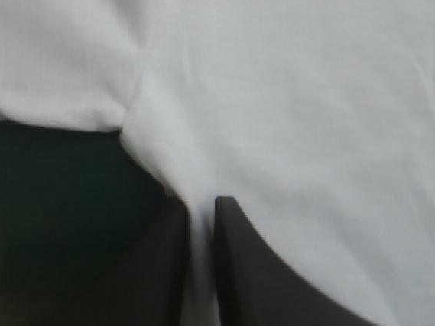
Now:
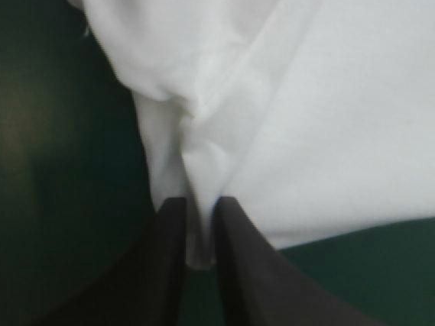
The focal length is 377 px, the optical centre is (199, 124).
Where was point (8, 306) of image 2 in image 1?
out of view
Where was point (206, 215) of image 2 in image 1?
moved
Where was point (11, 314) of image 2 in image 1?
out of view
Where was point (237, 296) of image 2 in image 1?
on the gripper
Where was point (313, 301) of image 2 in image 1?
on the gripper
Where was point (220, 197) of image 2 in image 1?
moved
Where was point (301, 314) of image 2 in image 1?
on the gripper
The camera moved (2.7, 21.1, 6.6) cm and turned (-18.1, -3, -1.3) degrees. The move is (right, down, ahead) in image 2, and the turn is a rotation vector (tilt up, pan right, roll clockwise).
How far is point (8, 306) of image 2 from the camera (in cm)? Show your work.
Match in image 1: out of view, so can't triangulate
Estimated depth ≈ 12.8 cm
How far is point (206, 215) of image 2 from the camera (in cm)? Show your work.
Match in image 1: it moved, so can't triangulate
Estimated depth ≈ 10.7 cm
